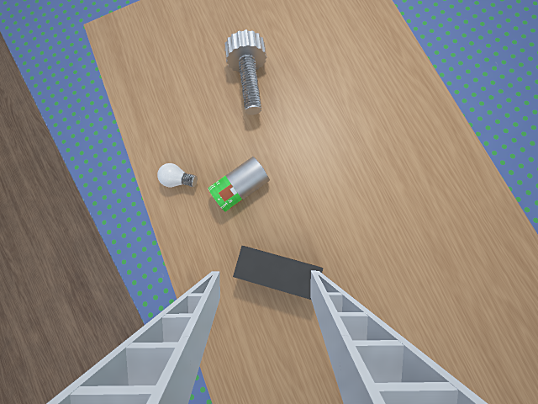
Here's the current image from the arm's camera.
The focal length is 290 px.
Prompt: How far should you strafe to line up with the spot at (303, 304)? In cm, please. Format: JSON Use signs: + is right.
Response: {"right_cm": 4.0}

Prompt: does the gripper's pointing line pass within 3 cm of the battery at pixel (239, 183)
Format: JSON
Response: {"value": false}

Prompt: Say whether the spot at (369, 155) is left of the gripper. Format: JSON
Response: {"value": false}

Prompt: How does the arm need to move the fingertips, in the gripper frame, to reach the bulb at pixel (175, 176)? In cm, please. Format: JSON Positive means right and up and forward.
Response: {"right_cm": -10.0, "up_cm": 4.6, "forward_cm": 18.4}

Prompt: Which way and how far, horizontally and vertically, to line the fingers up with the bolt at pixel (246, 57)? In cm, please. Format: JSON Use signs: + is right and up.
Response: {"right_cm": -2.1, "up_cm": 18.0}

